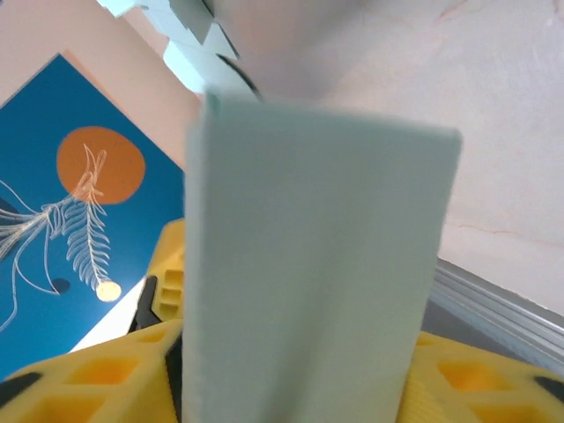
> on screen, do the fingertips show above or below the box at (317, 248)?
below
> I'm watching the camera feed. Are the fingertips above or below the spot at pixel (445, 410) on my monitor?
above
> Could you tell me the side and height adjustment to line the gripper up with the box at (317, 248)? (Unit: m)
0.005m right, 0.043m up
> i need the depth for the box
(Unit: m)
0.054m
